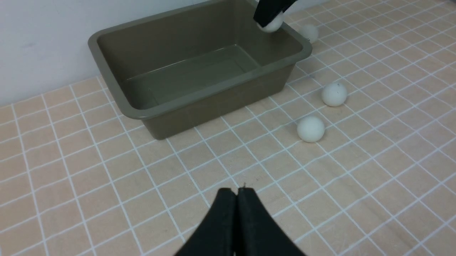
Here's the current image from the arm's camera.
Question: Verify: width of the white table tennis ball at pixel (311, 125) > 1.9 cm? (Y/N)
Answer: Y

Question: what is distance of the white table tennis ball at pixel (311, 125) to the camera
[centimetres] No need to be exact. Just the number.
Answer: 48

